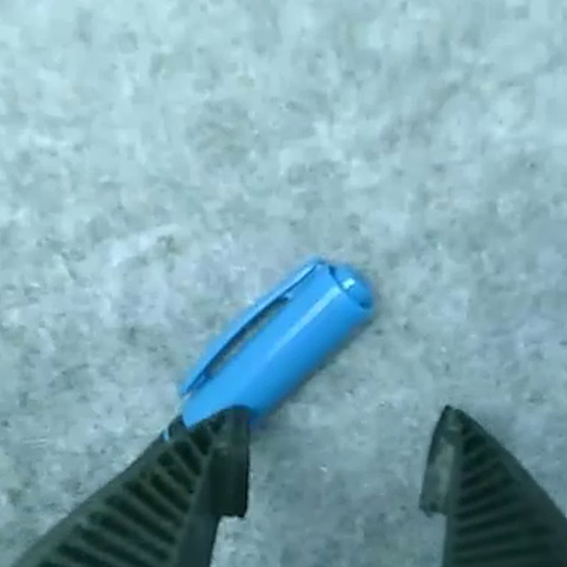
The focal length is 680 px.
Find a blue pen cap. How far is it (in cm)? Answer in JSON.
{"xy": [277, 343], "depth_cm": 11.5}
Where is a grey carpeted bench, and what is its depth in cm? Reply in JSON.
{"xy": [21, 121], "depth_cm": 11.3}
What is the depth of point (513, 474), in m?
0.104
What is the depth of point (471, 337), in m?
0.123
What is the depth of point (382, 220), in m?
0.116
